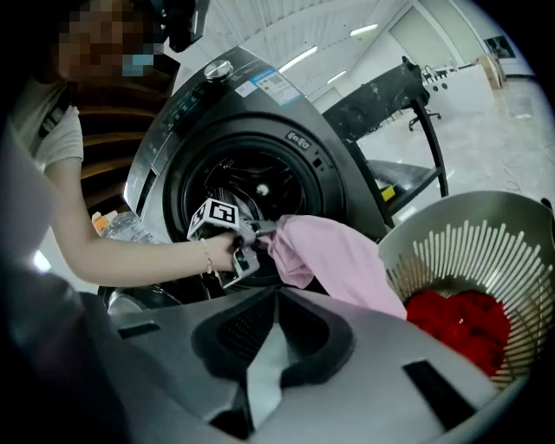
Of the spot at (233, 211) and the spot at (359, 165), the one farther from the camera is the spot at (359, 165).
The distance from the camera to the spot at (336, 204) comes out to 31.8cm.
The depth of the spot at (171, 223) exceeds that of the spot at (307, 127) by 6.3cm.
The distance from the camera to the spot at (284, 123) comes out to 24.2cm.
